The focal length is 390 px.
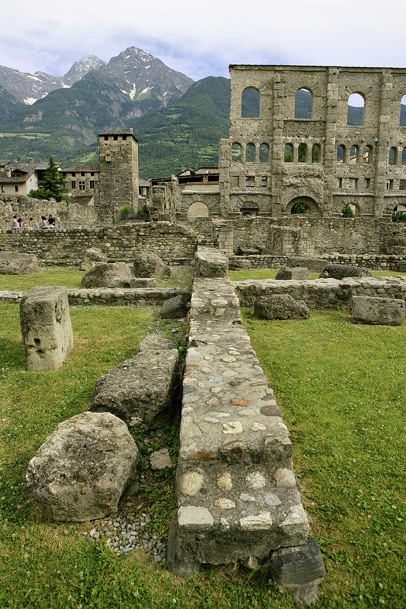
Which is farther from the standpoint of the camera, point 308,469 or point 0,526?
point 308,469

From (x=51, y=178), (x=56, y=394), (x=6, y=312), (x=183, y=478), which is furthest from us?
(x=51, y=178)

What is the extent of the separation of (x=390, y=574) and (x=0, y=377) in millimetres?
4818

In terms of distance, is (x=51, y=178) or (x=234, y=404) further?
(x=51, y=178)

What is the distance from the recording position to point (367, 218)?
24.4 meters

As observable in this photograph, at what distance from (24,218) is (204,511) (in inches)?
1119

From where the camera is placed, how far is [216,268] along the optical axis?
9391mm

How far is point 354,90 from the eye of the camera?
35.0 metres

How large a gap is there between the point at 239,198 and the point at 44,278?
25.0 m

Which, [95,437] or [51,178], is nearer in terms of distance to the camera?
[95,437]

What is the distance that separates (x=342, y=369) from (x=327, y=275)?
9.96m

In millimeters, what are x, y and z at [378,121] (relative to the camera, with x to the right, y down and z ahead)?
(15966, -16643, 35500)

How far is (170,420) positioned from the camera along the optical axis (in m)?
4.18

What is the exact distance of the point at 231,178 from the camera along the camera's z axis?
1375 inches

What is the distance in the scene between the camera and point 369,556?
2607 mm

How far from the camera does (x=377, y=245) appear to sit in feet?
79.4

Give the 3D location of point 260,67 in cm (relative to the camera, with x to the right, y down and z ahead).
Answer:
(498, -2065, 3400)

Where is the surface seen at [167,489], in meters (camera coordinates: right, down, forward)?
(-0.29, 1.51, 3.18)

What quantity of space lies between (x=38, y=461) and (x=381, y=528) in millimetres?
2578

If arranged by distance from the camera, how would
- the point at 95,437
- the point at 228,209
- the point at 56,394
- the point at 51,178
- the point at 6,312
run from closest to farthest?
the point at 95,437, the point at 56,394, the point at 6,312, the point at 228,209, the point at 51,178

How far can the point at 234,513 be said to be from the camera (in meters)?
2.46

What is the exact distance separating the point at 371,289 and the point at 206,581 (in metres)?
8.84

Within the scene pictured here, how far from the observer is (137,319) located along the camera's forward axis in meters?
8.20
